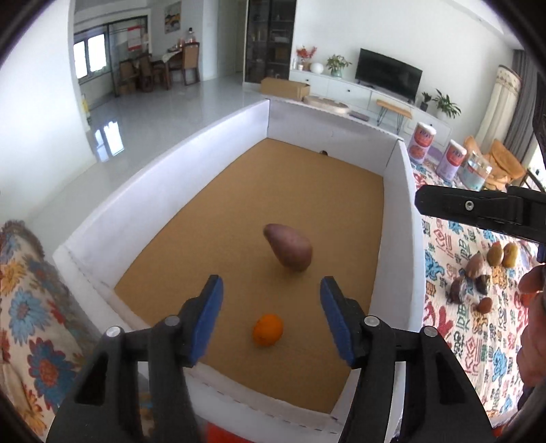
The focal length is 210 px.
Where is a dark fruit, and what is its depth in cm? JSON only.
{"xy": [292, 248], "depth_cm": 20.2}
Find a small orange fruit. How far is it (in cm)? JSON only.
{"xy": [268, 328], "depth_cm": 17.5}
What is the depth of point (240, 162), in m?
0.371
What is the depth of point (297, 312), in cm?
20.2
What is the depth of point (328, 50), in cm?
204.5
